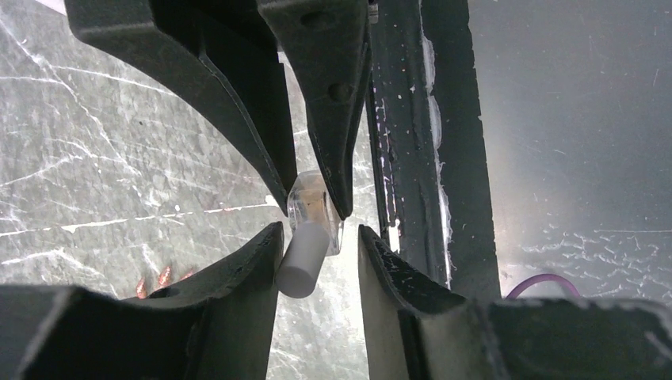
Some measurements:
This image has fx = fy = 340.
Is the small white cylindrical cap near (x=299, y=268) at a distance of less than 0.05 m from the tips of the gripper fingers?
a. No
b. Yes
b

